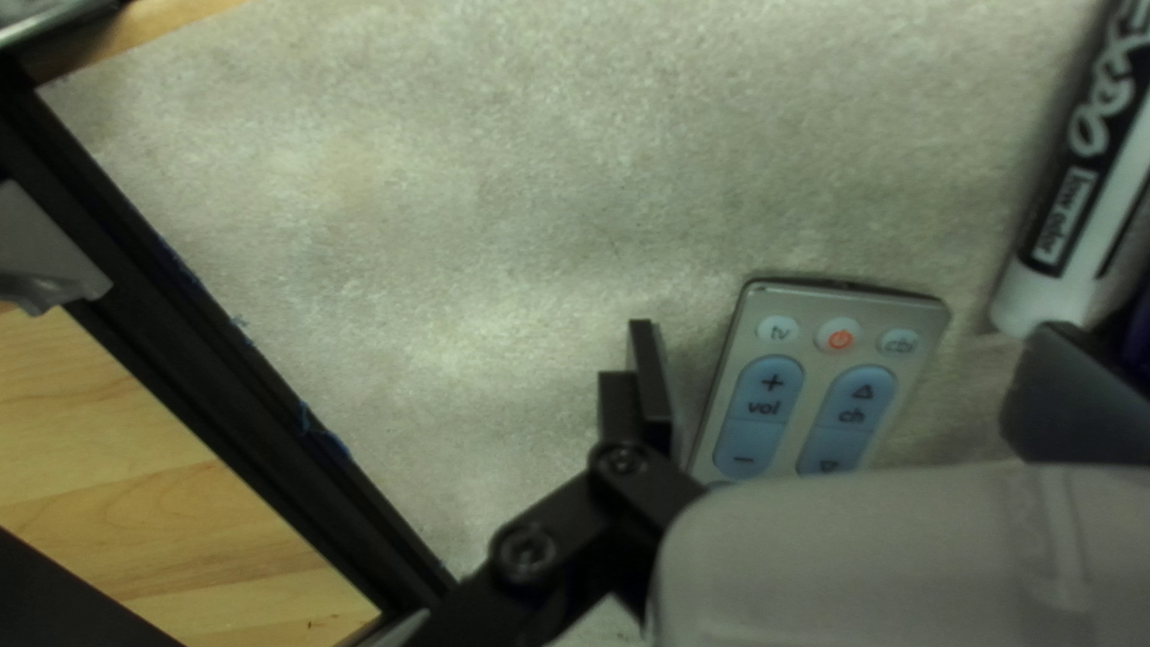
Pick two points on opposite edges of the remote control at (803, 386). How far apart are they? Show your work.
True size ≈ 4.8 cm
Opposite edges: (719, 362), (896, 413)
Size in pixels = sqrt((896 - 719)^2 + (413 - 362)^2) = 184 px
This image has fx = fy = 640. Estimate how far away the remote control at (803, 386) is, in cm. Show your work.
Depth = focal length * true size / size in pixels = 640 * 4.8 / 184 = 16.7 cm
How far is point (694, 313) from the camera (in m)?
0.170
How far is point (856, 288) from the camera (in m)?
0.152
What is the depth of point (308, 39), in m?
0.130
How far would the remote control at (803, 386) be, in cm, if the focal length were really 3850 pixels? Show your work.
Depth = focal length * true size / size in pixels = 3850 * 4.8 / 184 = 100.4 cm
